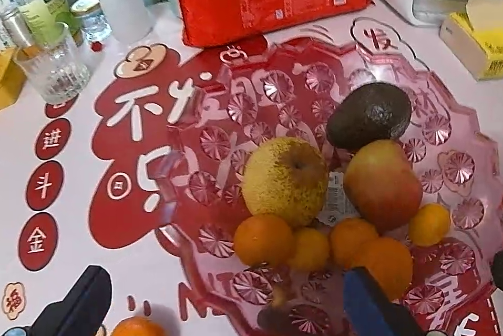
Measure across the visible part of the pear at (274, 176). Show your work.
Actual size: about 6.1 cm
Edge pixels: (245, 167), (326, 193)
Size in pixels = sqrt((326 - 245)^2 + (193 - 167)^2) = 85 px
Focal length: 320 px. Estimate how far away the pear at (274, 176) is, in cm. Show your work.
Depth = focal length * actual size / size in pixels = 320 * 6.1 / 85 = 23.0 cm
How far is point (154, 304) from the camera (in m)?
0.247
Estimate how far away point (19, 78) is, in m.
0.421
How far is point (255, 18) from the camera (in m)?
0.365
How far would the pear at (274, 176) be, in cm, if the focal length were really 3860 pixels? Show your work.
Depth = focal length * actual size / size in pixels = 3860 * 6.1 / 85 = 277.0 cm
